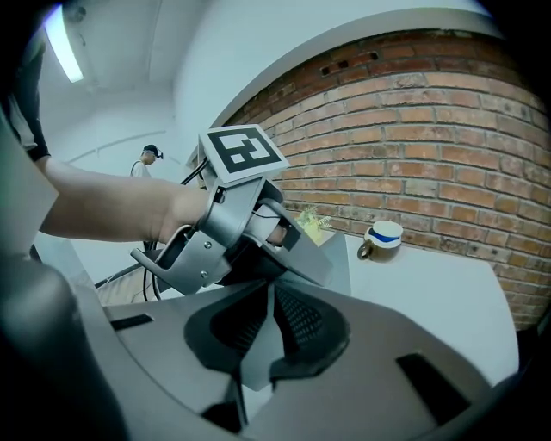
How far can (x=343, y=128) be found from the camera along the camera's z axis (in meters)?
0.402

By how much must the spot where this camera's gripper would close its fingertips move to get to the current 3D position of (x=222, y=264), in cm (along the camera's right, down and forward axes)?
(-4.1, -0.7, 0.8)

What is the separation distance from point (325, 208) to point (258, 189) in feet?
1.756

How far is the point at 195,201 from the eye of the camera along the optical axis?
0.391 ft

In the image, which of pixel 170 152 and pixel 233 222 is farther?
pixel 170 152

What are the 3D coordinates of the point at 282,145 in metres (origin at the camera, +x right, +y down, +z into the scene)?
(0.049, -0.367, 0.629)

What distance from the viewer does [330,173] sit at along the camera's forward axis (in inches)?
19.99

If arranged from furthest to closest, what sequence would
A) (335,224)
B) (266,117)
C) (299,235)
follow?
(266,117), (335,224), (299,235)

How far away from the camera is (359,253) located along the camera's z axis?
0.276 m

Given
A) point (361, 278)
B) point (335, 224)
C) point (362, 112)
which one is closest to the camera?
point (361, 278)

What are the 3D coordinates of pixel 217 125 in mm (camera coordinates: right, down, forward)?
(-438, -717, 858)

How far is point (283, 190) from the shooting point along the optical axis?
73.7cm

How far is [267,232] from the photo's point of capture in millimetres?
122

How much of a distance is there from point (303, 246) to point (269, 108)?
0.774 meters

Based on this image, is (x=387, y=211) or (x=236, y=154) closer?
(x=236, y=154)

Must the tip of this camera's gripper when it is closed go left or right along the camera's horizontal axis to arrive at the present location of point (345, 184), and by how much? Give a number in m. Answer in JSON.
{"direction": "right", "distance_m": 0.297}

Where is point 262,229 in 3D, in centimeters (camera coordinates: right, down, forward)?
(-1.1, 1.2, 12.2)

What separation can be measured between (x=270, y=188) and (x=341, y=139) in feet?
1.580

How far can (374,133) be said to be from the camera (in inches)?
13.00

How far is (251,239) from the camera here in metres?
0.119

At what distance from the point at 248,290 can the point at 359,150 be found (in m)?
0.537

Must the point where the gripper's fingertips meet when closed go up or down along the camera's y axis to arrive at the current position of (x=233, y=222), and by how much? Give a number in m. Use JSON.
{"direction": "up", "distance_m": 0.048}

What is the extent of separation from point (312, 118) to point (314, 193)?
13.18 inches

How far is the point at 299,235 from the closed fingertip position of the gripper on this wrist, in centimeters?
5.0

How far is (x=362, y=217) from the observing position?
18.36 inches

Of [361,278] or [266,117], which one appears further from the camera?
[266,117]

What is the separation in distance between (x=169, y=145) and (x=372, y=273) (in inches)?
114.25
